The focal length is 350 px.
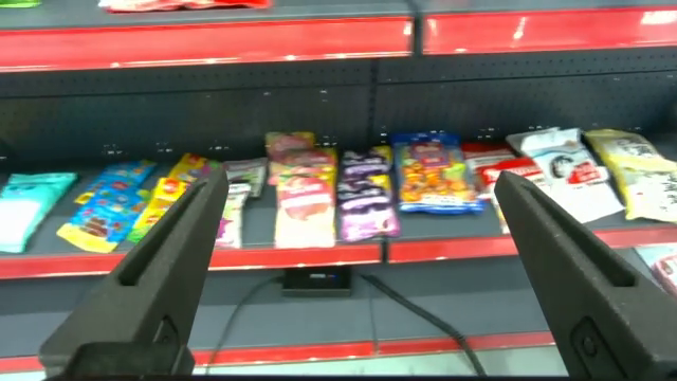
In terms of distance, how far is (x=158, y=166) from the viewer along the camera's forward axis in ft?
2.66

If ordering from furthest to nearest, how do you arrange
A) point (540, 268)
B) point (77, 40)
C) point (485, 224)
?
1. point (485, 224)
2. point (77, 40)
3. point (540, 268)

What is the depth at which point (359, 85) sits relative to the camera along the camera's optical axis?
2.421 feet

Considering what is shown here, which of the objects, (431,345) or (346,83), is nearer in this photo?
(346,83)

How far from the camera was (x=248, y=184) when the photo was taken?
71.9 centimetres

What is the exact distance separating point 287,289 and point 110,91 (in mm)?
634

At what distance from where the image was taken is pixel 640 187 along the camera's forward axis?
73.1cm

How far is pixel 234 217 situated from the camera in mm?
676

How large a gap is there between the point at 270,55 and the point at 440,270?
869 mm

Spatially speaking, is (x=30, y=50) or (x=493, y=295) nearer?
(x=30, y=50)

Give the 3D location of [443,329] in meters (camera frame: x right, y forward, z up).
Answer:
(0.281, 0.935, -0.353)

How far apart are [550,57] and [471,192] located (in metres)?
0.33

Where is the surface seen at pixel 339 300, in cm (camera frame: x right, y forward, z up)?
(0.0, 99.1, -29.0)

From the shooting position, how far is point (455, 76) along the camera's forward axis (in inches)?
29.13

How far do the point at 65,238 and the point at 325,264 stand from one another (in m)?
0.52

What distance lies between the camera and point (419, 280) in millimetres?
1033

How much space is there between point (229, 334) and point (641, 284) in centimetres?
98.1

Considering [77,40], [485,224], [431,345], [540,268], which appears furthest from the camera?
[431,345]

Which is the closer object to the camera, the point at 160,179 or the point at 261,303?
the point at 160,179

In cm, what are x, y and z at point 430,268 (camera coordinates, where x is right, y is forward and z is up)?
(27.6, 105.8, -21.4)

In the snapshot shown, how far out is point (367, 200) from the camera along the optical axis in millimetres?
711

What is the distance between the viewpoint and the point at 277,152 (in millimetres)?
826

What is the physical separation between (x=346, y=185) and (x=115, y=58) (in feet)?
1.55
